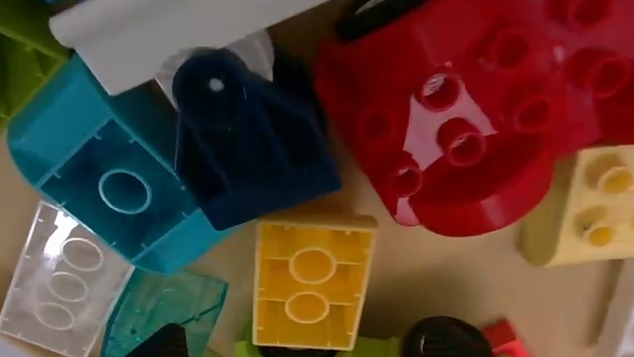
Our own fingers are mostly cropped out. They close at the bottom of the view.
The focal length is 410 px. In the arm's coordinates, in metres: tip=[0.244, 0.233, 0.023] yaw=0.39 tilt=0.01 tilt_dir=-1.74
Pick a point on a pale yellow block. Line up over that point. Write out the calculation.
Pale yellow block: pixel (592, 206)
Going straight down, the gripper lands at: (307, 271)
Offset right in the image ≈ 0.077 m
Offset up in the image ≈ 0.021 m
Image right, in the arm's axes = (cos(yaw), sin(yaw)) = (cos(0.39), sin(0.39)) = (0.925, 0.380)
Image up, in the arm's axes = (-sin(yaw), cos(yaw)) = (-0.380, 0.925)
Move = offset right × image right + offset up × image up = 0.077 × (0.925, 0.380) + 0.021 × (-0.380, 0.925) = (0.063, 0.049) m
Target = tip + move = (0.244, 0.233) + (0.063, 0.049) = (0.307, 0.282) m
Length of the move = √(0.063² + 0.049²) = 0.080 m
Lined up before the move (within 0.02 m)? 0.080 ≥ 0.02, so no
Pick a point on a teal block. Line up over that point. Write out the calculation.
Teal block: pixel (117, 185)
Going straight down, the gripper lands at: (307, 271)
Offset right in the image ≈ -0.046 m
Offset up in the image ≈ 0.030 m
Image right, in the arm's axes = (cos(yaw), sin(yaw)) = (cos(0.39), sin(0.39)) = (0.925, 0.380)
Image up, in the arm's axes = (-sin(yaw), cos(yaw)) = (-0.380, 0.925)
Move = offset right × image right + offset up × image up = -0.046 × (0.925, 0.380) + 0.030 × (-0.380, 0.925) = (-0.054, 0.010) m
Target = tip + move = (0.244, 0.233) + (-0.054, 0.010) = (0.190, 0.243) m
Length of the move = √((-0.054)² + 0.010²) = 0.055 m
Lined up before the move (within 0.02 m)? 0.055 ≥ 0.02, so no
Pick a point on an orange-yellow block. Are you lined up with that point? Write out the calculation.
Orange-yellow block: pixel (312, 283)
Going straight down, the gripper lands at: (307, 271)
Offset right in the image ≈ 0.002 m
Offset up in the image ≈ -0.004 m
Image right, in the arm's axes = (cos(yaw), sin(yaw)) = (cos(0.39), sin(0.39)) = (0.925, 0.380)
Image up, in the arm's axes = (-sin(yaw), cos(yaw)) = (-0.380, 0.925)
Move = offset right × image right + offset up × image up = 0.002 × (0.925, 0.380) + (-0.004) × (-0.380, 0.925) = (0.003, -0.003) m
Target = tip + move = (0.244, 0.233) + (0.003, -0.003) = (0.247, 0.230) m
Length of the move = √(0.003² + (-0.003)²) = 0.004 m
Lined up (within 0.02 m)? 0.004 < 0.02, so yes
